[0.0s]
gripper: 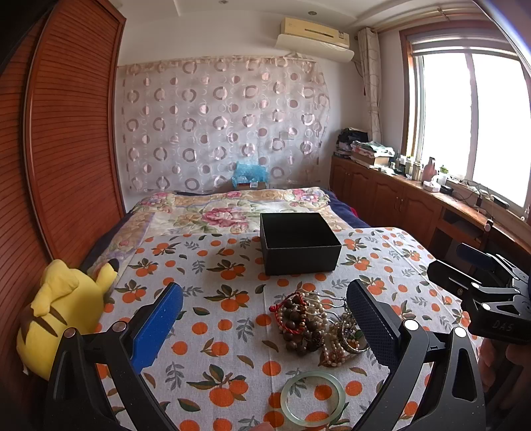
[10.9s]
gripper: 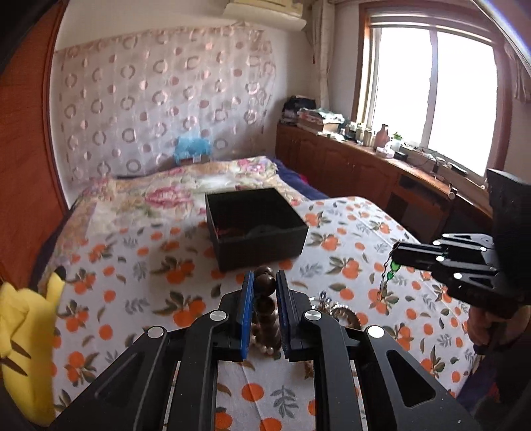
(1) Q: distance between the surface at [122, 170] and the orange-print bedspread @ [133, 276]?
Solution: 1.97 m
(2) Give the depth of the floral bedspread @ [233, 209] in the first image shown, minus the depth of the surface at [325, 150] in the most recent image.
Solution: -0.34 m
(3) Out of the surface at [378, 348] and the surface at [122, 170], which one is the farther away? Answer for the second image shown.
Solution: the surface at [122, 170]
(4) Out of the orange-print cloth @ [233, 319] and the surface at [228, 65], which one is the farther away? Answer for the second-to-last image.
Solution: the surface at [228, 65]
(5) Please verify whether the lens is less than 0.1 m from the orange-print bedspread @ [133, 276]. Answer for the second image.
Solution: no
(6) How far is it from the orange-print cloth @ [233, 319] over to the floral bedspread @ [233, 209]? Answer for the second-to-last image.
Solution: 1.10 m
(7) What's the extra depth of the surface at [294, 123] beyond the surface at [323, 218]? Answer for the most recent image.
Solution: 1.58 m
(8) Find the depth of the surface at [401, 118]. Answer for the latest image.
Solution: 1.38 m
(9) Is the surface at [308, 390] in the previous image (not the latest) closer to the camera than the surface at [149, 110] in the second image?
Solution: yes
